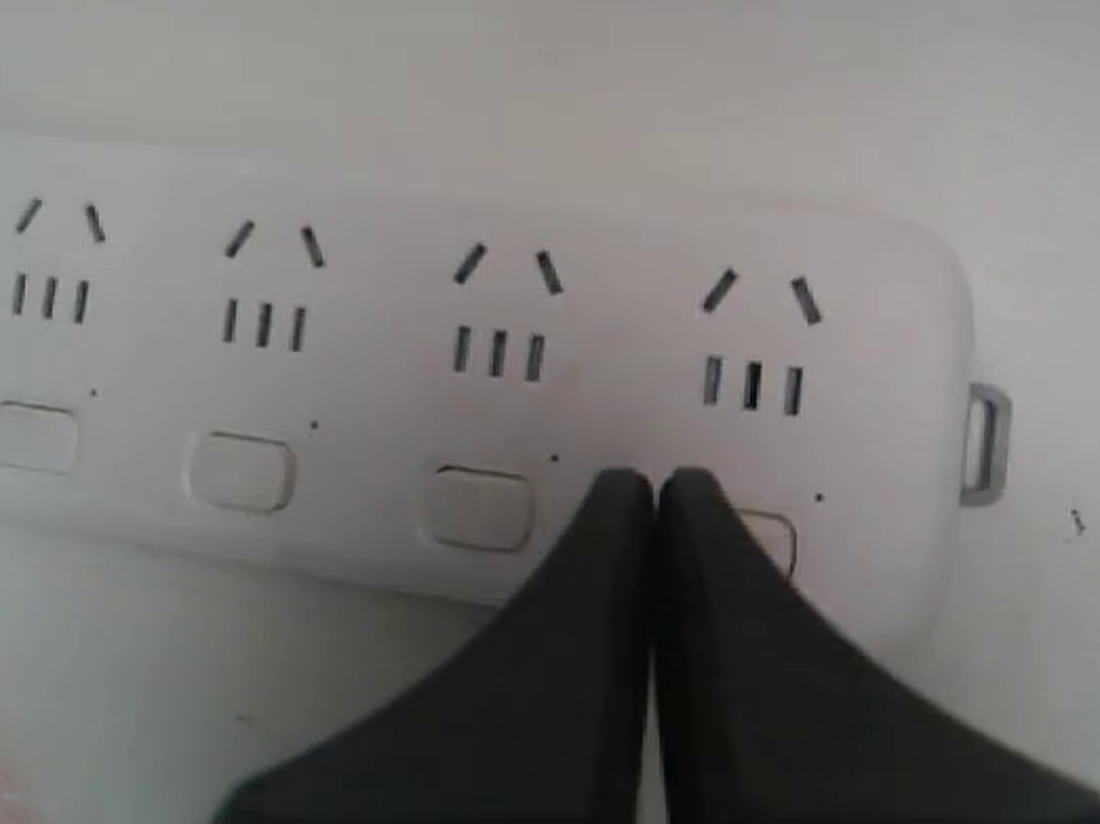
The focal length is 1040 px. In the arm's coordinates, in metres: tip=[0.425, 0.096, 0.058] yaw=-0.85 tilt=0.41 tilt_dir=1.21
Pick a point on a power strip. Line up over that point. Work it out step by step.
Power strip: pixel (331, 378)
Spot straight below the gripper: (708, 513)
Gap right in the picture ~ -0.057 m
Gap up in the picture ~ 0.023 m
Picture right, in the arm's axes = (cos(yaw), sin(yaw)) = (cos(-0.85), sin(-0.85)) = (0.660, -0.751)
Picture up, in the arm's axes = (-sin(yaw), cos(yaw)) = (0.751, 0.660)
Move = gap right * picture right + gap up * picture up = -0.057 * (0.660, -0.751) + 0.023 * (0.751, 0.660) = (-0.020, 0.058) m
New position = tip + move = (0.425, 0.096) + (-0.020, 0.058) = (0.405, 0.154) m
Length of the move = sqrt((-0.020)**2 + 0.058**2) = 0.061 m
Lined up before moving (within 0.02 m)? 0.061 >= 0.02, so no
